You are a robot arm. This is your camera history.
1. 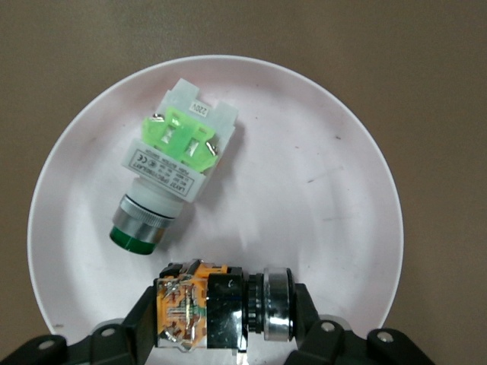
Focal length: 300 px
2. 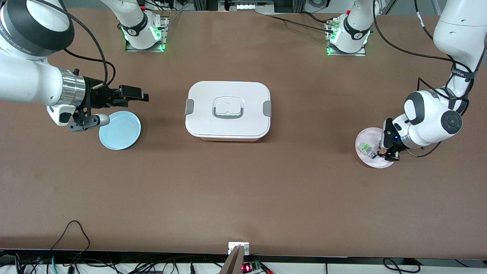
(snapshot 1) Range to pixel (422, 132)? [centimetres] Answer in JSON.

{"estimate_cm": 16.4}

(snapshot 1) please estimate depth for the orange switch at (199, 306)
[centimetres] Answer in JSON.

{"estimate_cm": 13.4}

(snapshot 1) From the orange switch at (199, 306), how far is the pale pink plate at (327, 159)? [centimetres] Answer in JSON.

{"estimate_cm": 9.9}

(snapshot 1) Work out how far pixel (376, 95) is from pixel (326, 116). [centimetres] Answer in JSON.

{"estimate_cm": 3.5}

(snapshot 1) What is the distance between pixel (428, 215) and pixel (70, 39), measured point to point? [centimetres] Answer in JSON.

{"estimate_cm": 22.0}

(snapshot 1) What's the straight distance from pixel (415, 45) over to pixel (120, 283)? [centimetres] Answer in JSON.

{"estimate_cm": 20.9}

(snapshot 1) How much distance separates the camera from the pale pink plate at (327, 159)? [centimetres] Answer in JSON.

{"estimate_cm": 16.1}

